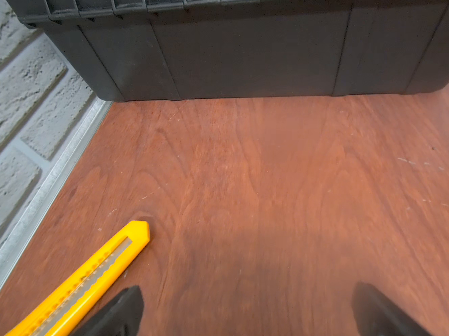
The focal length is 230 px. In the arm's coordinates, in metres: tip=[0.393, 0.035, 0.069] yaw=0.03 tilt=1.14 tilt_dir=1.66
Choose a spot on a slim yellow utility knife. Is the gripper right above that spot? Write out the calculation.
Slim yellow utility knife: at (41, 332)
Where the gripper would land: (261, 314)
Error right in the picture ≈ -0.134 m
Error up in the picture ≈ -0.009 m
Picture right, in the arm's axes = (cos(yaw), sin(yaw)) = (cos(0.03), sin(0.03)) = (1.000, 0.030)
Picture up, in the arm's axes = (-sin(yaw), cos(yaw)) = (-0.030, 1.000)
Move = error right · picture right + error up · picture up = -0.134 · (1.000, 0.030) + (-0.009) · (-0.030, 1.000) = (-0.134, -0.013) m
New position = tip + move = (0.393, 0.035) + (-0.134, -0.013) = (0.259, 0.022) m
Distance to move = √((-0.134)² + (-0.013)²) = 0.135 m
Lined up (within 0.02 m)? 0.135 ≥ 0.02, so no
